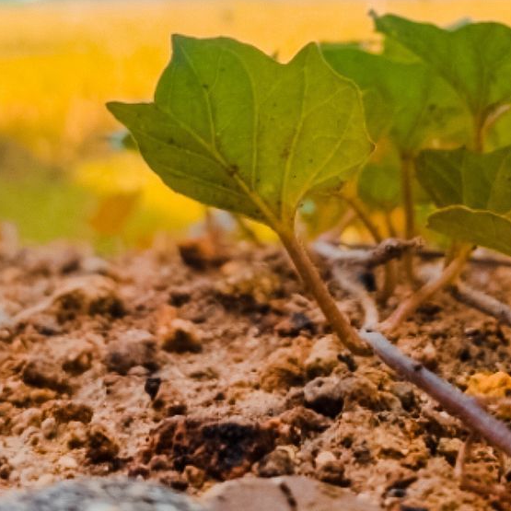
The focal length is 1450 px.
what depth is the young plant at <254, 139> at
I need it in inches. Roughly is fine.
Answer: about 12 inches
